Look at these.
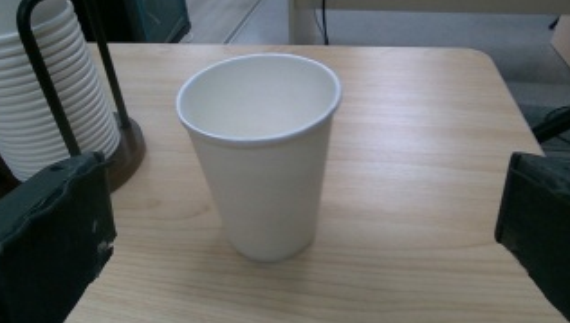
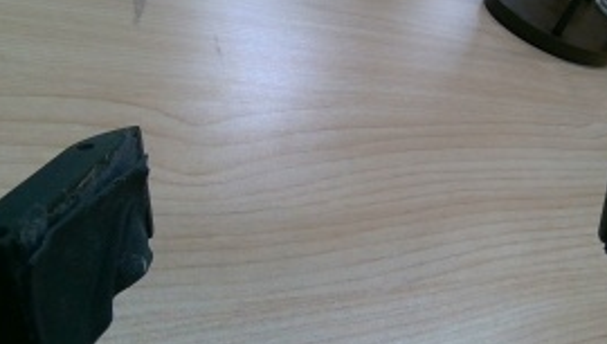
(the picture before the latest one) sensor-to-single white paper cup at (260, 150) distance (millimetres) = 151
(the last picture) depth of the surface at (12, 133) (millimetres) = 155
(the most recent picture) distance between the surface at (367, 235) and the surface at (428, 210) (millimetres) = 31
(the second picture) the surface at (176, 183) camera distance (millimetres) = 159
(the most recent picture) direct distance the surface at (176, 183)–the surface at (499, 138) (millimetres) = 154
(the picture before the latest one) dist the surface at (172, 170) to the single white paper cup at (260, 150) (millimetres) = 143
